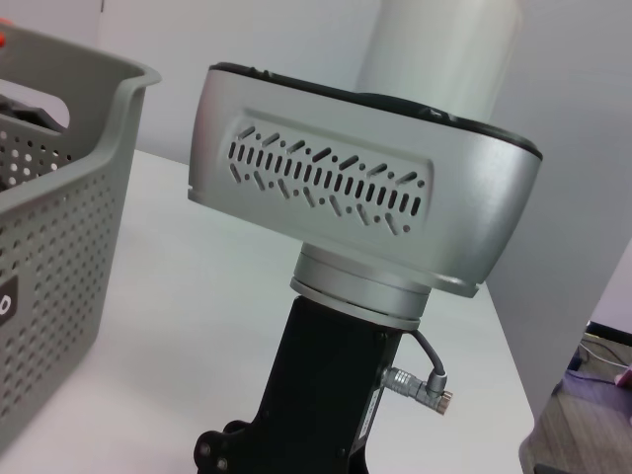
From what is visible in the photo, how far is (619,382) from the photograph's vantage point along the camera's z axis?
215.5cm

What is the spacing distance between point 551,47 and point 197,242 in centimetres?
51.4

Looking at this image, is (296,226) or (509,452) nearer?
(296,226)

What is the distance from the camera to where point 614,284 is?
2.41 m

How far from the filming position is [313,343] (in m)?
0.23

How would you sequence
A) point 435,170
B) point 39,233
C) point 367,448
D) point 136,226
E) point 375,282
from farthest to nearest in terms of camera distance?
1. point 136,226
2. point 367,448
3. point 39,233
4. point 375,282
5. point 435,170

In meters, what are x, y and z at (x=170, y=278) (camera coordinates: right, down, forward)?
(-0.122, 0.034, 0.531)

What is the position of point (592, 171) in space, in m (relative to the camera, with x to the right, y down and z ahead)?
(0.379, -0.093, 0.815)

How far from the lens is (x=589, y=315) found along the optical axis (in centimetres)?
89.4

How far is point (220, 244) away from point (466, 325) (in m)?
0.26

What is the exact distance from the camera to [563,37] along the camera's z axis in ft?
2.52

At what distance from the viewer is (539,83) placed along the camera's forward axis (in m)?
0.79

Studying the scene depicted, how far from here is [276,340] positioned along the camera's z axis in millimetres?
487

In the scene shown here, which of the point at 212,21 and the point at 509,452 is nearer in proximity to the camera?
the point at 509,452

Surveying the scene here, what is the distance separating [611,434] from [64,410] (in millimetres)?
1899

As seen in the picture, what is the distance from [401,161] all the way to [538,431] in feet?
5.88

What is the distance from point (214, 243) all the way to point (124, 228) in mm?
89

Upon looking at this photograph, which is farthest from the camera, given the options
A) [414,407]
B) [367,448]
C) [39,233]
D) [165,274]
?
[165,274]

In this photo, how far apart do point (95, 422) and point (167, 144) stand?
586mm

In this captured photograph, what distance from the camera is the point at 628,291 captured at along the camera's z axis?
7.942 feet

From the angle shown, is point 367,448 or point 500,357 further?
point 500,357

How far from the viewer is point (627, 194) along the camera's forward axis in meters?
0.82

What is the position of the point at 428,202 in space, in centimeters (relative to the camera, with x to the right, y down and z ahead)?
(3.8, -1.2, 19.2)
